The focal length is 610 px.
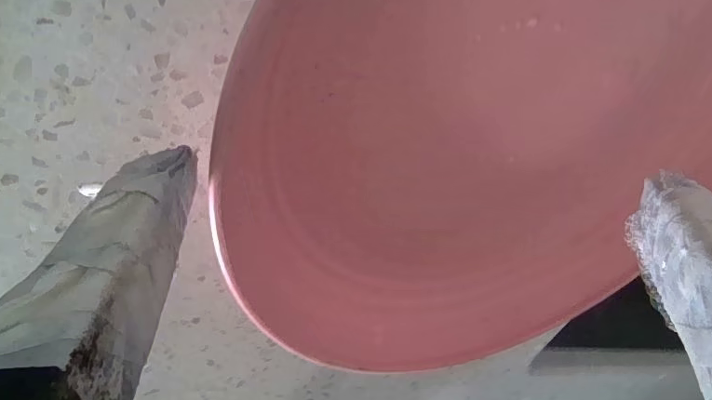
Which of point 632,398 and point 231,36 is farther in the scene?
point 632,398

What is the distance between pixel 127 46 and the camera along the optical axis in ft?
0.45

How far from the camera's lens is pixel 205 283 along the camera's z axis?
19.3 cm

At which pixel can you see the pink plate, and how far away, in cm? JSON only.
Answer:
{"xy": [511, 110], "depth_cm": 18.6}

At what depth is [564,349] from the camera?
1.131ft

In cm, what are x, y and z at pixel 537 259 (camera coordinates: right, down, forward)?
(6.7, 2.2, 22.4)

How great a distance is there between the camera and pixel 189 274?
0.19 m

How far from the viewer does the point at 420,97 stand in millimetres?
167

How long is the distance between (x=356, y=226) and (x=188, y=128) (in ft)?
0.19

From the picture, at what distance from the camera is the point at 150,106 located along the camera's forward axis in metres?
0.15

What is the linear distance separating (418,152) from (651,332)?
29.3 centimetres

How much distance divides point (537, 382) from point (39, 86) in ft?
1.04

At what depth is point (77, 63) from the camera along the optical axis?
135mm

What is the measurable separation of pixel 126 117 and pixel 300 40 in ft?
0.15

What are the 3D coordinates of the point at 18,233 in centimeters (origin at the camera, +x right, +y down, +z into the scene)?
(-8.6, 0.9, 15.5)

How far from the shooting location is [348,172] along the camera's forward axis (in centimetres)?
17.0

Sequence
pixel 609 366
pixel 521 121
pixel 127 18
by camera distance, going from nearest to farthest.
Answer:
pixel 127 18, pixel 521 121, pixel 609 366

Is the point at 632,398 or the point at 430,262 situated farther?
the point at 632,398
